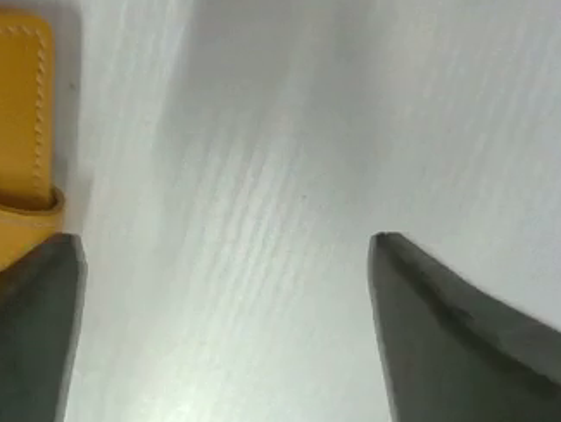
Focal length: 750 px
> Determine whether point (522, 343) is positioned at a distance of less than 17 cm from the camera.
Yep
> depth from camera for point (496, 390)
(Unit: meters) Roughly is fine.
The depth is 0.08 m.
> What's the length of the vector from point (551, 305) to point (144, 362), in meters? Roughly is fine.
That's roughly 0.12 m.
